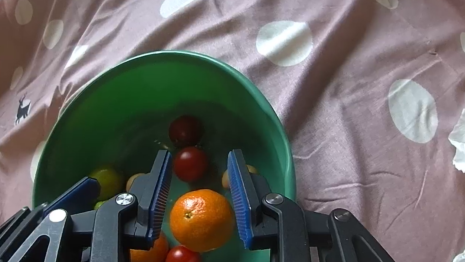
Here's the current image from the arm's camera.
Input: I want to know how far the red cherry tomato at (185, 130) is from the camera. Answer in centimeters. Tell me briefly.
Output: I'd say 19.4 centimeters.
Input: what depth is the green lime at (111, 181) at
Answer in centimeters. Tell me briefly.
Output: 18.8 centimeters, roughly.
